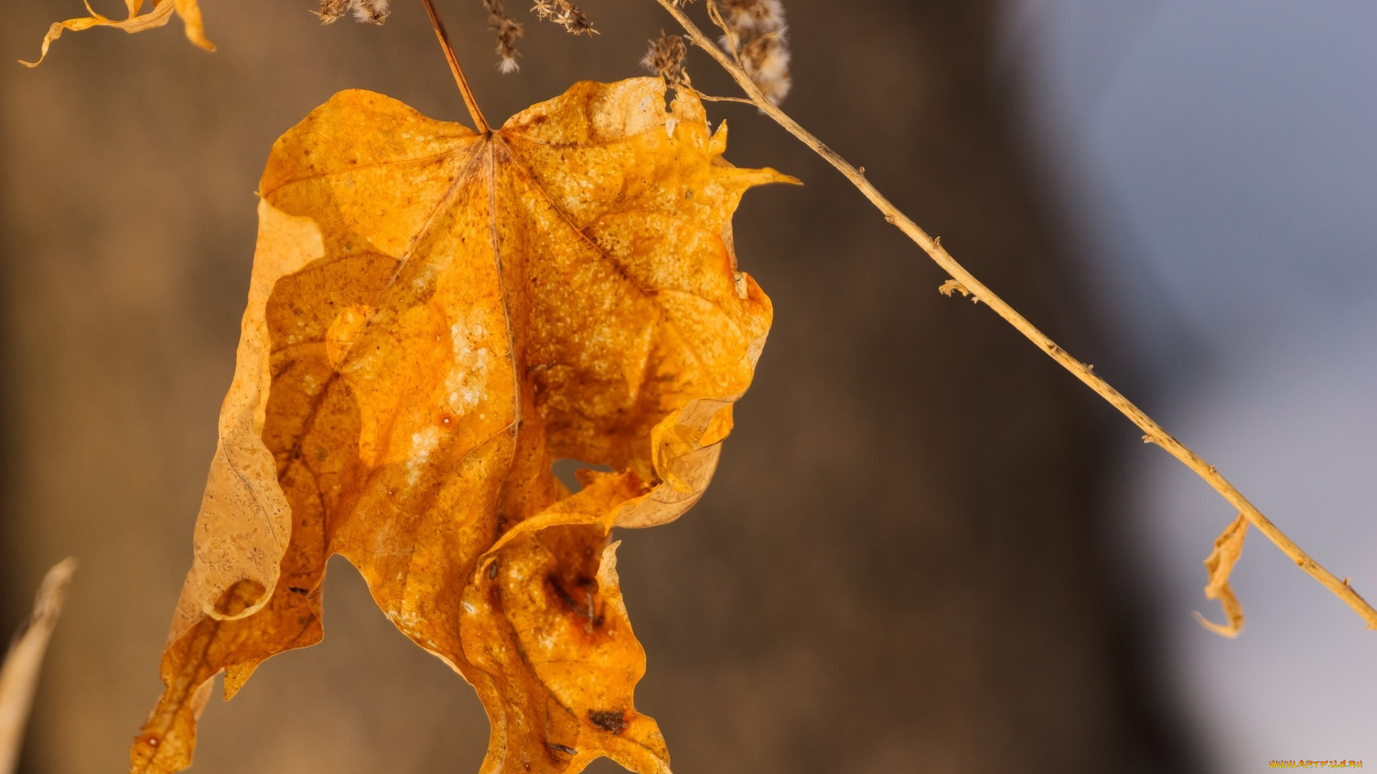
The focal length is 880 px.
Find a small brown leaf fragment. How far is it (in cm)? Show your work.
Pixel: (1221, 577)
Edge pixels: (1221, 635), (1239, 514)
Size in the image = √((1239 - 1221)² + (635 - 514)²) = 122 px
True size ≈ 1.7 cm
Distance from the camera = focal length × true size / size in the image = 880 × 1.7 / 122 = 12.3 cm
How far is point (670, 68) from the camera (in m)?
0.115
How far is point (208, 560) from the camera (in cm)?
11.0
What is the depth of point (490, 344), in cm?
12.3
